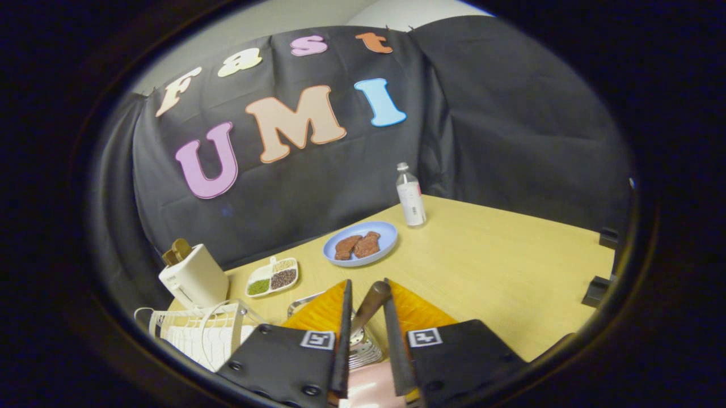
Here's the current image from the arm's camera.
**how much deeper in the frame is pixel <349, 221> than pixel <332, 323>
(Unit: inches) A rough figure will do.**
Estimated 28 inches.

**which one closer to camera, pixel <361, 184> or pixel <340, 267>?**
It's pixel <340, 267>.

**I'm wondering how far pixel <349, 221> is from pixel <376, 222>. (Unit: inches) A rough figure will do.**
That's roughly 10 inches.

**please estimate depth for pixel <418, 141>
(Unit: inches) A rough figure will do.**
It's 31 inches away.

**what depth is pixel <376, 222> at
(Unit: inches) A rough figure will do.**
It's about 22 inches away.

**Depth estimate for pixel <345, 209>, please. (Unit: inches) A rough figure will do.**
It's 30 inches away.

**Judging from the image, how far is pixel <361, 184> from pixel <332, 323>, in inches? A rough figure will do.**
I get 28 inches.

